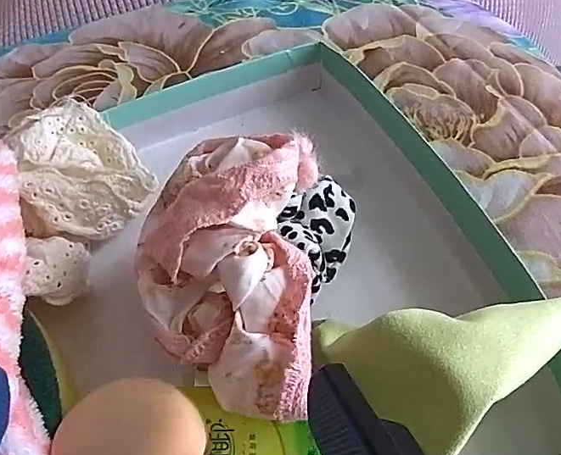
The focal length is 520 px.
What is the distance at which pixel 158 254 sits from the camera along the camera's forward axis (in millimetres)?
155

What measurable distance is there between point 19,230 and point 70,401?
0.066 meters

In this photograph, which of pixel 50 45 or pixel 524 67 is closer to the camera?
pixel 524 67

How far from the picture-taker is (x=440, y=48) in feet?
1.016

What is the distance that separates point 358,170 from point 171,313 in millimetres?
129

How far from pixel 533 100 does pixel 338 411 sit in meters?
0.251

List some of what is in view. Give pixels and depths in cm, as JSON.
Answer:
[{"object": "pink scrunchie", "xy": [228, 259], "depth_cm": 14.7}, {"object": "leopard scrunchie", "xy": [323, 224], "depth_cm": 20.4}, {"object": "green sponge", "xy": [440, 362], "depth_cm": 14.0}, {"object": "mint-rimmed white tray", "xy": [440, 175], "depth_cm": 22.0}]

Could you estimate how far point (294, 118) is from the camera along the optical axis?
0.896 ft

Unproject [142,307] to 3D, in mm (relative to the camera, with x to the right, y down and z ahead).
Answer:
(-57, 34, 212)

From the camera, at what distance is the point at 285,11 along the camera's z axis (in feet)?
1.142

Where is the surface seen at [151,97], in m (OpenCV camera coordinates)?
(-0.062, -0.065, 0.248)

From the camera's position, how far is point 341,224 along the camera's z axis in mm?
208

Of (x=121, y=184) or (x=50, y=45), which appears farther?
(x=50, y=45)

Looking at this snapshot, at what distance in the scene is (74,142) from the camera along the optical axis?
22.8cm

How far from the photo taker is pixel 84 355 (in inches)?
7.78

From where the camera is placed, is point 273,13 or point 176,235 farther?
point 273,13

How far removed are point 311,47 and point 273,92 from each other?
0.107 feet

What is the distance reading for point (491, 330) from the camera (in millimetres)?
147
